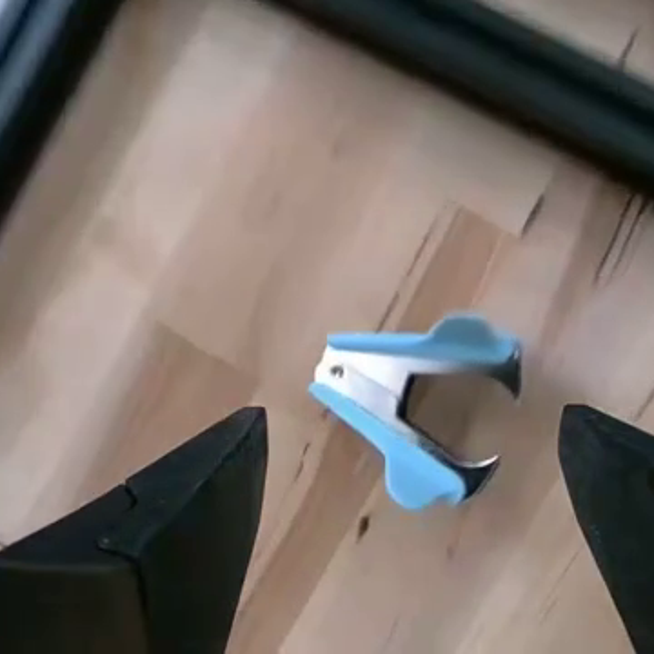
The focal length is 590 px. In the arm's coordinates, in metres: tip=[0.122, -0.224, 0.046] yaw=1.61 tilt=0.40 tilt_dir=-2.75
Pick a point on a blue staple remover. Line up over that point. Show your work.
Blue staple remover: pixel (415, 433)
Spot straight below the gripper: (437, 394)
Error right in the image ≈ -0.005 m
Error up in the image ≈ -0.008 m
Image right, in the arm's axes = (cos(yaw), sin(yaw)) = (cos(1.61), sin(1.61)) = (-0.039, 0.999)
Image up, in the arm's axes = (-sin(yaw), cos(yaw)) = (-0.999, -0.039)
Move = error right × image right + error up × image up = -0.005 × (-0.039, 0.999) + (-0.008) × (-0.999, -0.039) = (0.008, -0.005) m
Target = tip + move = (0.122, -0.224) + (0.008, -0.005) = (0.130, -0.229) m
Distance to move = √(0.008² + (-0.005)²) = 0.009 m
Lined up already (within 0.02 m)? 0.009 < 0.02, so yes
